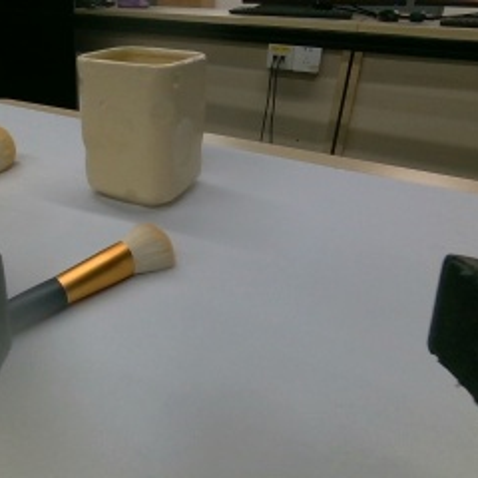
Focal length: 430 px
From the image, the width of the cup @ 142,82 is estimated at 3.7 in.
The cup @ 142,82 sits 11.5 in from the camera.
